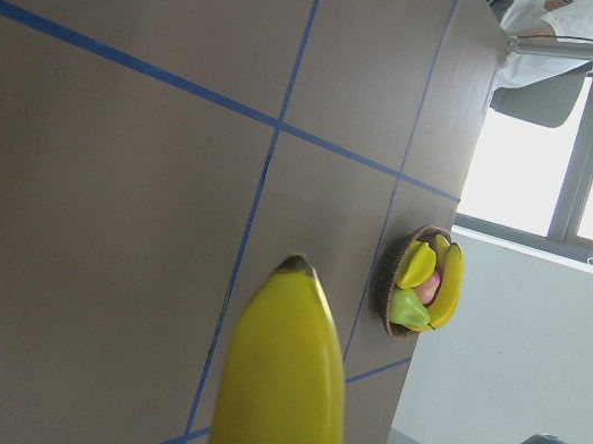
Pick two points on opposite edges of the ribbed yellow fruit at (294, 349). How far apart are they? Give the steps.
Real size: about 3.3 cm
Opposite edges: (228, 349), (339, 349)
Apparent size = 339 - 228 = 111 px
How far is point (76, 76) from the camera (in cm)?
41.3
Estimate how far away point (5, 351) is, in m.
0.423
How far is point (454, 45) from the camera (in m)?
0.991
